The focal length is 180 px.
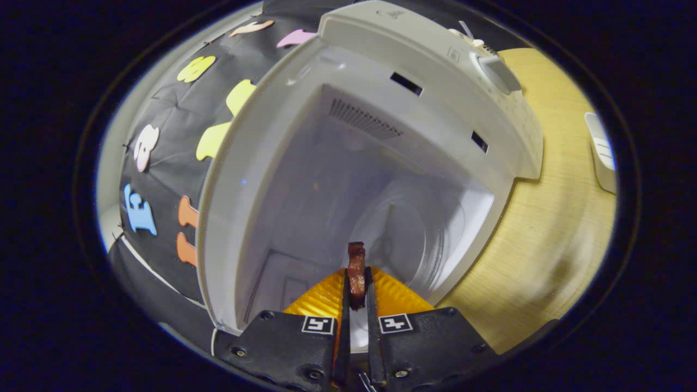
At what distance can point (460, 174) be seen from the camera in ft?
0.447

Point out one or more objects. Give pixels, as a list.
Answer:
- glass turntable [414,234]

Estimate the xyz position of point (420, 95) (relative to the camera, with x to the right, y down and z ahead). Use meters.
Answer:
(0.049, -0.084, 0.096)

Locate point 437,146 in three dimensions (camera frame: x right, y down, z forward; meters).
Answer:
(0.062, -0.044, 0.110)

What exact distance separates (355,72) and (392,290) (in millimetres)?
162

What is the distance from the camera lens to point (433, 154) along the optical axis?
0.430 ft

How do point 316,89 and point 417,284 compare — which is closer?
point 316,89

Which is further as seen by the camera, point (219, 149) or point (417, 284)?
point (417, 284)

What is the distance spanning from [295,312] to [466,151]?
0.562ft

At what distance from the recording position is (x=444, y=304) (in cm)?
15.5

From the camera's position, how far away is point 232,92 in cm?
41.1

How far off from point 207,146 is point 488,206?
0.743 m

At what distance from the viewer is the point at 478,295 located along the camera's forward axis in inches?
4.81

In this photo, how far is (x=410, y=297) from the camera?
0.286 feet

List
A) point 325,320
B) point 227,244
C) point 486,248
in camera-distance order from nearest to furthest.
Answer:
point 325,320, point 227,244, point 486,248

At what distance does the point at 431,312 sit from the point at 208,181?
0.139 m

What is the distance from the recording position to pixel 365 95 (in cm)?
8.9

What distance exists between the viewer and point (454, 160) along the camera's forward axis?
4.63 inches
